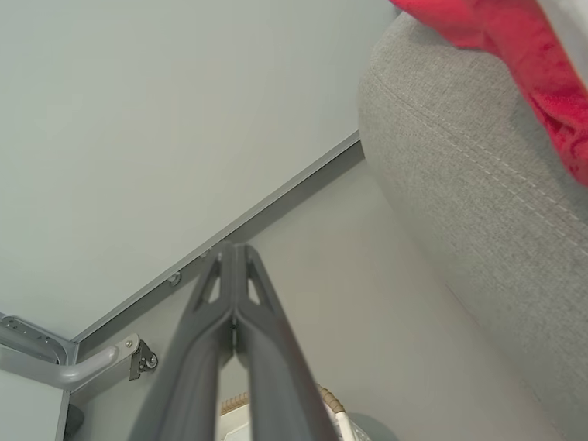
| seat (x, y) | (538, 254) |
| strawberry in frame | false |
